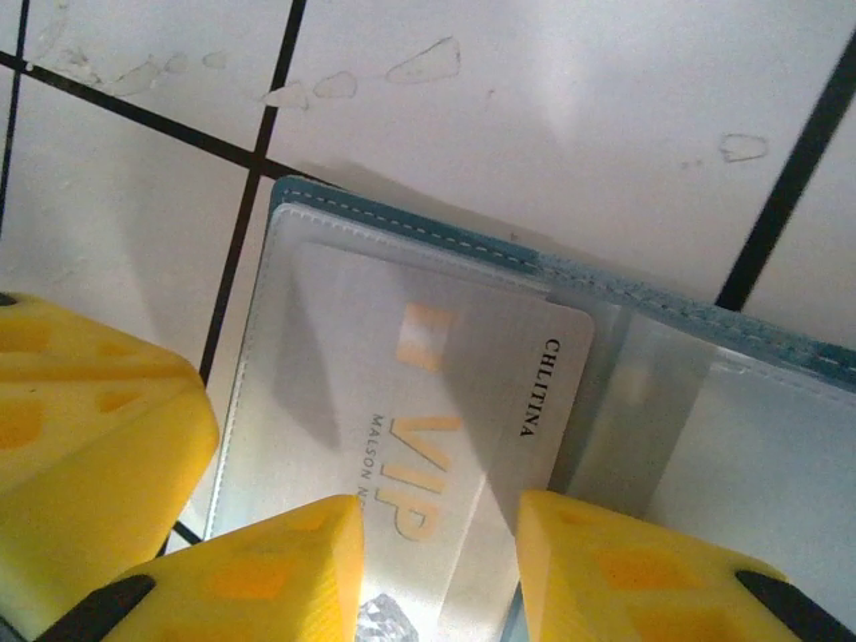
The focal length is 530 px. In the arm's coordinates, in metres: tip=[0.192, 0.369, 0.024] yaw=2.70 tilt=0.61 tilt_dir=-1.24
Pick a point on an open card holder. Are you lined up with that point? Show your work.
Open card holder: pixel (401, 221)
Going straight down, the gripper lands at: (446, 515)
Gap right in the image ≈ -0.009 m
Gap up in the image ≈ 0.053 m
Image right, in the arm's axes = (cos(yaw), sin(yaw)) = (cos(2.70), sin(2.70)) = (-0.904, 0.427)
Image up, in the arm's axes = (-sin(yaw), cos(yaw)) = (-0.427, -0.904)
Move = gap right · image right + gap up · image up = -0.009 · (-0.904, 0.427) + 0.053 · (-0.427, -0.904) = (-0.014, -0.052) m
Goal = tip + move = (0.192, 0.369) + (-0.014, -0.052) = (0.178, 0.317) m
Distance to move = √((-0.014)² + (-0.052)²) = 0.054 m
Lined up (within 0.02 m)? 0.054 ≥ 0.02, so no
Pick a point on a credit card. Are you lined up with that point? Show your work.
Credit card: pixel (440, 389)
Going straight down, the gripper lands at: (446, 515)
Gap right in the image ≈ -0.001 m
Gap up in the image ≈ 0.023 m
Image right, in the arm's axes = (cos(yaw), sin(yaw)) = (cos(2.70), sin(2.70)) = (-0.904, 0.427)
Image up, in the arm's axes = (-sin(yaw), cos(yaw)) = (-0.427, -0.904)
Move = gap right · image right + gap up · image up = -0.001 · (-0.904, 0.427) + 0.023 · (-0.427, -0.904) = (-0.009, -0.021) m
Goal = tip + move = (0.192, 0.369) + (-0.009, -0.021) = (0.183, 0.348) m
Distance to move = √((-0.009)² + (-0.021)²) = 0.023 m
Lined up (within 0.02 m)? 0.023 ≥ 0.02, so no
